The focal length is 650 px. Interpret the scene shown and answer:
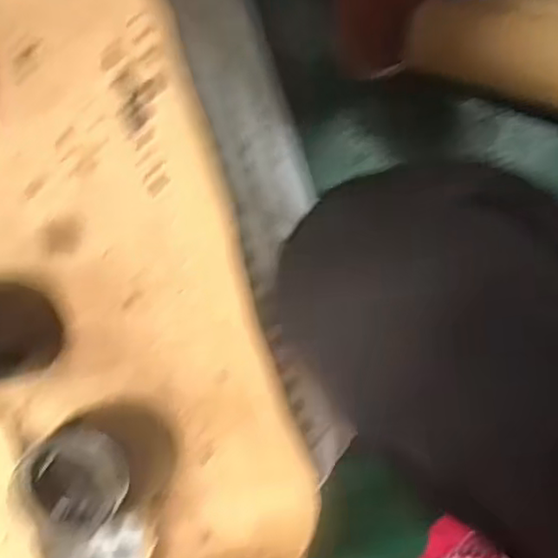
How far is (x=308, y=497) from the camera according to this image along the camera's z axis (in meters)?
0.366

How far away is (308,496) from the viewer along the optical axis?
1.201 ft

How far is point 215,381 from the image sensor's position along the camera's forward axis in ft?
1.322

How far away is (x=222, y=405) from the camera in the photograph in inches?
15.82

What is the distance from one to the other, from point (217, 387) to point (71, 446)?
3.52 inches

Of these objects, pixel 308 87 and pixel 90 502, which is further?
pixel 308 87

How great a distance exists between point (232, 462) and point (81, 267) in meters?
0.157

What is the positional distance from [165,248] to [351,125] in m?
0.368

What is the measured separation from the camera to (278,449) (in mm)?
377

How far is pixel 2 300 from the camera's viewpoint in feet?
1.312

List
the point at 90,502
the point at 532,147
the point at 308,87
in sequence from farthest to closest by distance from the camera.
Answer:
the point at 308,87 → the point at 532,147 → the point at 90,502

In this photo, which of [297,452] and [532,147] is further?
[532,147]

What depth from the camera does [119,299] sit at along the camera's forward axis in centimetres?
42.8

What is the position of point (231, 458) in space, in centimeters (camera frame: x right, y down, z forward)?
(-3.0, 11.3, 40.5)

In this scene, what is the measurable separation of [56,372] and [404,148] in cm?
44.2

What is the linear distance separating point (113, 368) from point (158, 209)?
10.7 centimetres

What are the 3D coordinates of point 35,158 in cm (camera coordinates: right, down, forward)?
(-15.0, -7.3, 44.2)

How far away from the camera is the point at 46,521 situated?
0.353 meters

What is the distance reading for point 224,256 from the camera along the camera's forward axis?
389mm

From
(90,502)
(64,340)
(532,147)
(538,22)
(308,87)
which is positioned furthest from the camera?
(308,87)

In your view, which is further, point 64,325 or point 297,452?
point 64,325

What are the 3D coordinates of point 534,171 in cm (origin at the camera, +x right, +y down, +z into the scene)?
(26.1, -11.0, 66.4)

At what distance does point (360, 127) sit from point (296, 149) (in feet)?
0.242
